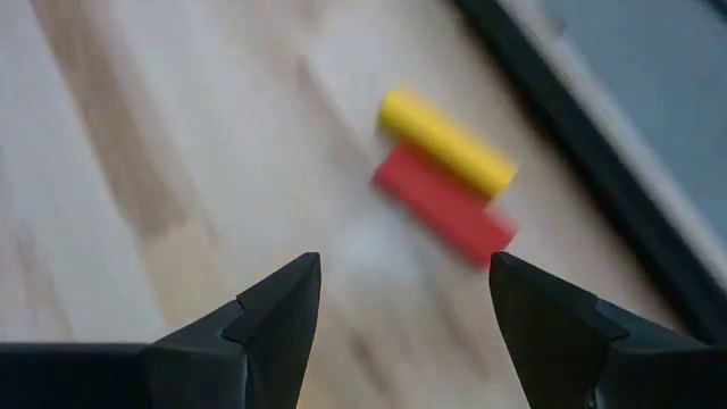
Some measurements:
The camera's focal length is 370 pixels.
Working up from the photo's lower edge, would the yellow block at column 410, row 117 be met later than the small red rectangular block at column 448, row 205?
yes
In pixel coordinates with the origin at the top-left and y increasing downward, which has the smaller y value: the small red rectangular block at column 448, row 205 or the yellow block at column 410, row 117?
the yellow block
